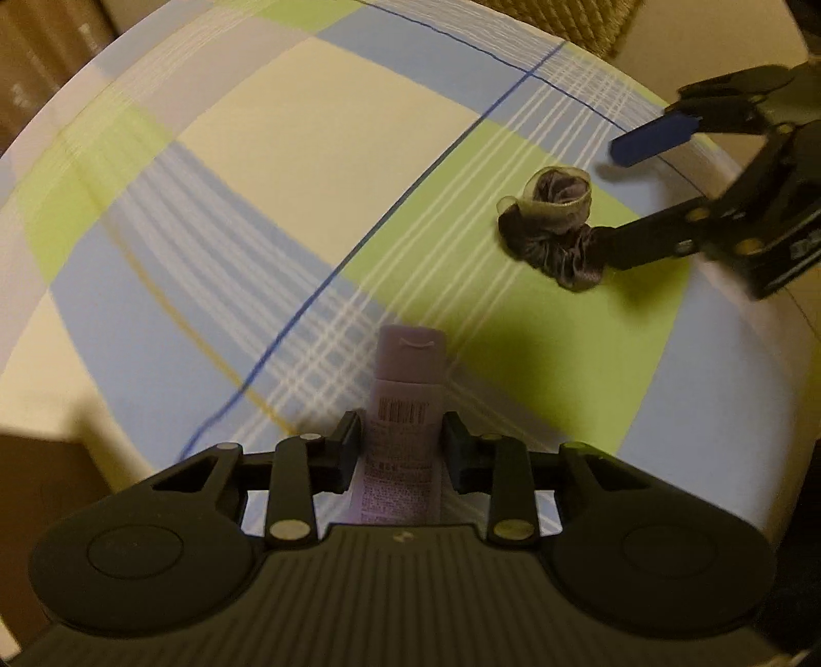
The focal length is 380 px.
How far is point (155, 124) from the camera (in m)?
0.22
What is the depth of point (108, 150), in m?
0.21
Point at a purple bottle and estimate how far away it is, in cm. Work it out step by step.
Pixel: (397, 478)
Opposite edges: (365, 423), (440, 427)
Span in pixels = sqrt((440 - 365)^2 + (427 - 423)^2) = 75 px
Actual span: about 2.8 cm
Depth = focal length * actual span / span in pixels = 380 * 2.8 / 75 = 14.2 cm
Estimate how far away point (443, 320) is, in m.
0.18
